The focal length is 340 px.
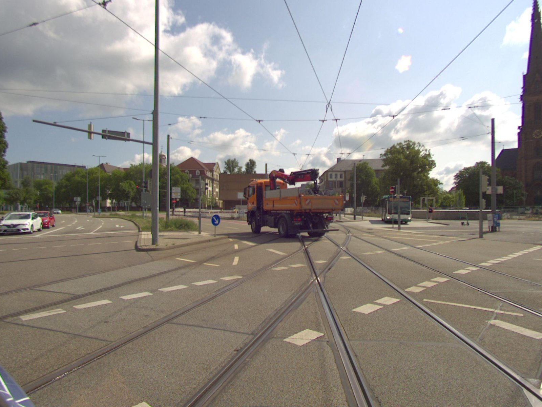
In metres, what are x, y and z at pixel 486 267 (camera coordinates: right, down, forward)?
(5.75, 1.65, 9.14)

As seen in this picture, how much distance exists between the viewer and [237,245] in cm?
1431

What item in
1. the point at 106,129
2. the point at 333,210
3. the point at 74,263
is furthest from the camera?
the point at 106,129

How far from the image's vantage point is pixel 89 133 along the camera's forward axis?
1845 centimetres

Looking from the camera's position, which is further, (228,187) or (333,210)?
(228,187)

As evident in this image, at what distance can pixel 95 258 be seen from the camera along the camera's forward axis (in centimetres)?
1013

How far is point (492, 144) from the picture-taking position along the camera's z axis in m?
24.0

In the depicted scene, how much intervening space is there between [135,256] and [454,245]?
41.8 feet

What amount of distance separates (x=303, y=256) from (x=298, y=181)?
26.9 feet

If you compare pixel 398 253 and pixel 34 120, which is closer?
pixel 398 253

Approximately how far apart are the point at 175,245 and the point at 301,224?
6198 millimetres

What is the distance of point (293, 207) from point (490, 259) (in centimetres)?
845

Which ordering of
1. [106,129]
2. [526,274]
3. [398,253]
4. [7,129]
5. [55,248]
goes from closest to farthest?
[526,274]
[398,253]
[55,248]
[106,129]
[7,129]

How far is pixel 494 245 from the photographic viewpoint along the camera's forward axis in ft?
49.0

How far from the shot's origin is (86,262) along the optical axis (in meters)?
9.55

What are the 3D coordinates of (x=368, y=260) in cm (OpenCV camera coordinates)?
(288, 164, 1004)

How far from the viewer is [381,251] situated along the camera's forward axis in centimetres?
1226

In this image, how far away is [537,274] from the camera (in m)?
7.89

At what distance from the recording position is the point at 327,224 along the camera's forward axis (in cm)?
1690

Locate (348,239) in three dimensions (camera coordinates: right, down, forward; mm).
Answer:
(3984, 1829, 17588)

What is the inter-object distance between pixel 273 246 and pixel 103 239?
9270 millimetres

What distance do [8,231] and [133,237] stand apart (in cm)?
972
